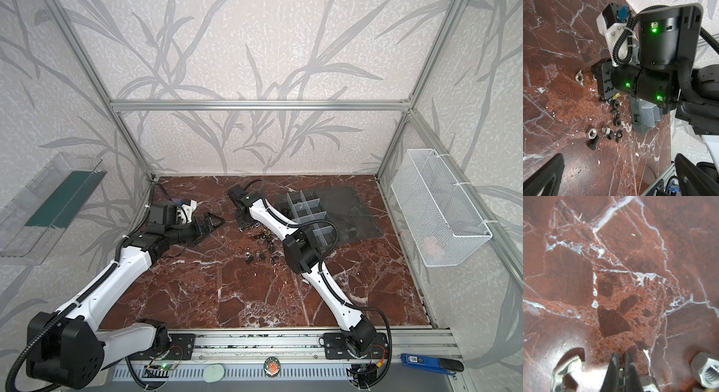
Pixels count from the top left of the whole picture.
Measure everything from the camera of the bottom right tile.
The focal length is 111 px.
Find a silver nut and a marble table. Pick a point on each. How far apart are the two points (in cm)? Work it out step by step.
Silver nut: at (701, 365), depth ~ 9.6 cm
Marble table: at (592, 374), depth ~ 9.9 cm
Gap in the image plane ~ 9.5 cm
Depth gap = 9.9 - 9.6 = 0.3 cm
Total distance = sqrt(gap in the image plane**2 + depth gap**2) = sqrt(9.5**2 + 0.3**2) = 9.5 cm
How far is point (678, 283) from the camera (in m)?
0.098
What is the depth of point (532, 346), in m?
0.093
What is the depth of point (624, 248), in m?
0.092
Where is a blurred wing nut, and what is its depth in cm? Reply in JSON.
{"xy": [565, 367], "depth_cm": 8.8}
